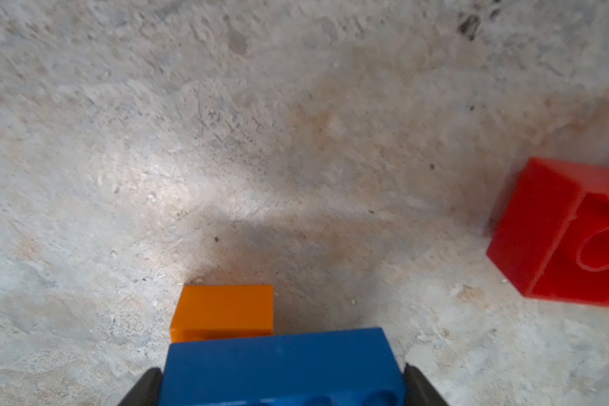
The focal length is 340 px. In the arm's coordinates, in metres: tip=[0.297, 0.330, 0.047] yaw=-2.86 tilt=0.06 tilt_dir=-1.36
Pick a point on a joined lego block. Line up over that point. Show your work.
Joined lego block: at (268, 405)
Spot straight below the gripper: (278, 382)
Error right in the picture: about -0.003 m
Error up in the picture: about 0.009 m (measured in the arm's xy plane; from this camera angle, the point appears below the landing spot)
Picture right, in the arm's axes = (cos(yaw), sin(yaw)) = (cos(-2.86), sin(-2.86)) = (-0.961, -0.278)
Picture up, in the arm's axes = (-sin(yaw), cos(yaw)) = (0.278, -0.961)
Move = error right * picture right + error up * picture up = -0.003 * (-0.961, -0.278) + 0.009 * (0.278, -0.961) = (0.005, -0.008) m
Target = tip + move = (0.297, 0.330) + (0.005, -0.008) = (0.302, 0.322) m
Length of the move = sqrt(0.005^2 + (-0.008)^2) = 0.009 m
Lined up already (within 0.02 m)? 0.009 < 0.02, so yes
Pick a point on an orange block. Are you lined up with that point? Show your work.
Orange block: at (217, 312)
Spot straight below the gripper: (278, 382)
Error right in the picture: about -0.019 m
Error up in the picture: about 0.007 m
Picture right, in the arm's axes = (cos(yaw), sin(yaw)) = (cos(-2.86), sin(-2.86)) = (-0.961, -0.278)
Picture up, in the arm's axes = (-sin(yaw), cos(yaw)) = (0.278, -0.961)
Move = error right * picture right + error up * picture up = -0.019 * (-0.961, -0.278) + 0.007 * (0.278, -0.961) = (0.020, -0.001) m
Target = tip + move = (0.297, 0.330) + (0.020, -0.001) = (0.317, 0.329) m
Length of the move = sqrt(0.020^2 + (-0.001)^2) = 0.02002 m
Lined up (within 0.02 m)? 0.02002 >= 0.02, so no
